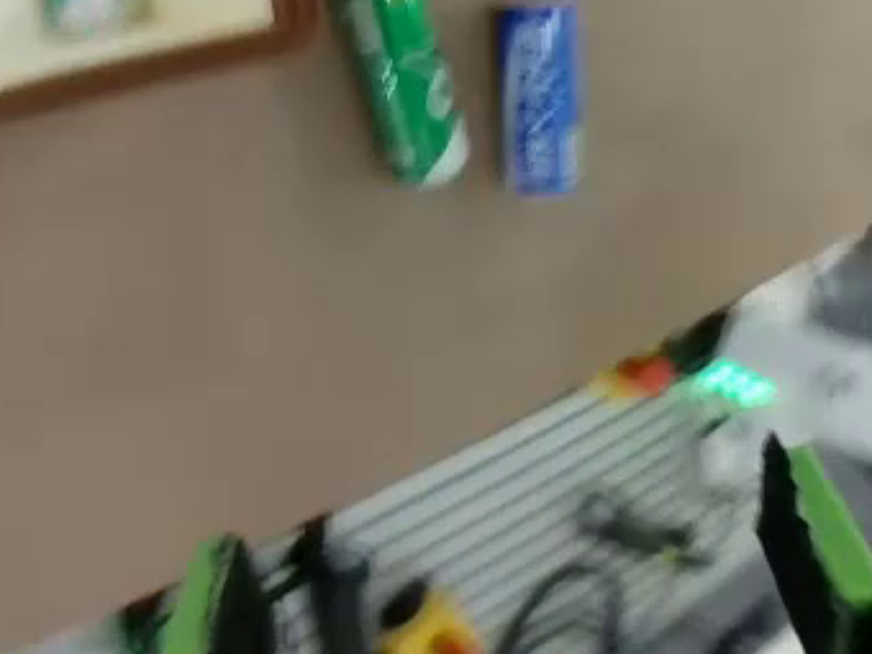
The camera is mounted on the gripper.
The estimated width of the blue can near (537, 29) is 5 cm.
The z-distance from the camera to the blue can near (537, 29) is 59 cm.
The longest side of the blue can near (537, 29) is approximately 13 cm.
